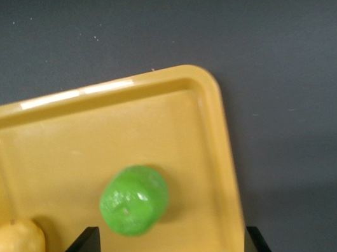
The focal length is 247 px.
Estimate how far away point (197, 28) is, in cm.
28.2
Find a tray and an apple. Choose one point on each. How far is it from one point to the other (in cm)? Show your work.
Tray: pixel (225, 154), depth ≈ 27.2 cm
Apple: pixel (134, 200), depth ≈ 24.2 cm
Gap in the image plane ≈ 10.5 cm
Depth gap = 27.2 − 24.2 = 3.0 cm
Straight-line distance = √(gap in the image plane² + depth gap²) = √(10.5² + 3.0²) = 10.9 cm
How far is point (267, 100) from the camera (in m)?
0.286
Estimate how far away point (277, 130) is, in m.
0.290
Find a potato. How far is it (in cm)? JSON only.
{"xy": [13, 246], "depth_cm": 29.4}
